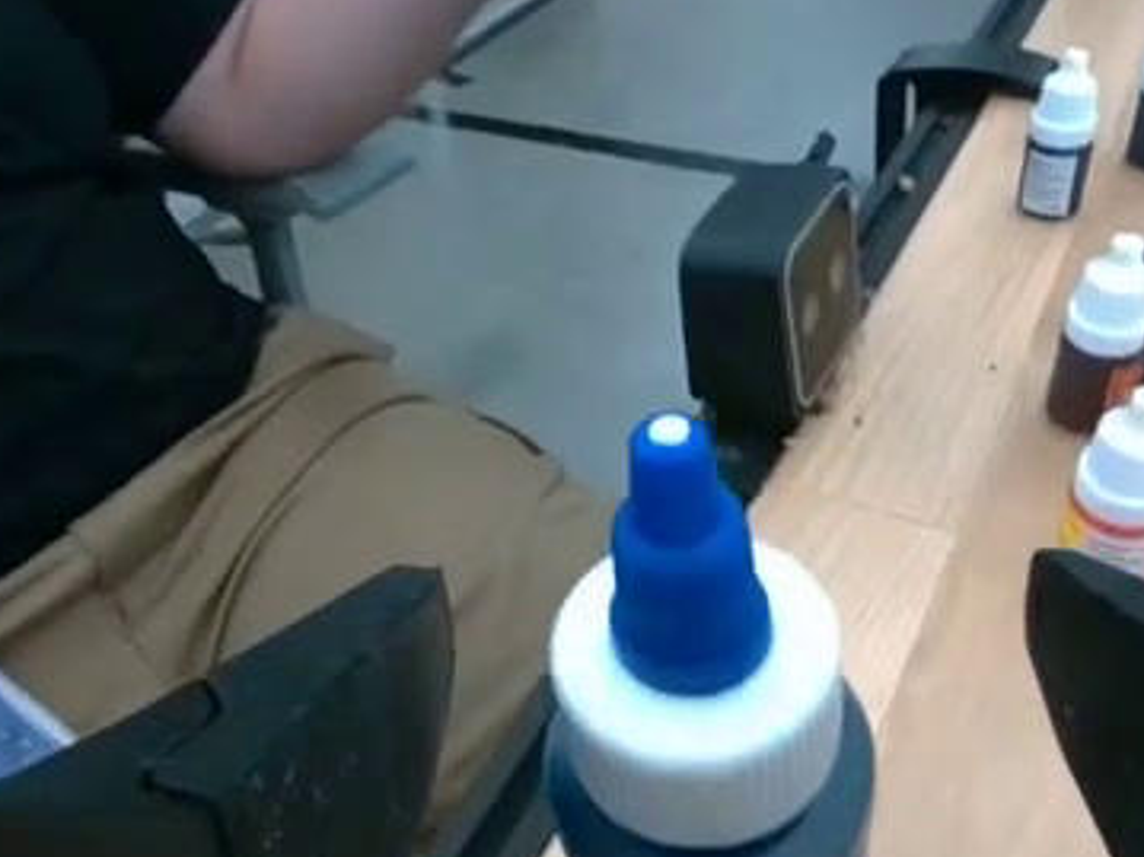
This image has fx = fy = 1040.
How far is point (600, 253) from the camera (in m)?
1.772
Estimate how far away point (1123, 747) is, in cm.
9.0
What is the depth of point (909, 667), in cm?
20.1
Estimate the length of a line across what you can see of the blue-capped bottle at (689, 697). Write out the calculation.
True size ~ 2.8 cm
Edge pixels: (556, 697), (852, 697)
Size in the image = 852 - 556 = 296 px
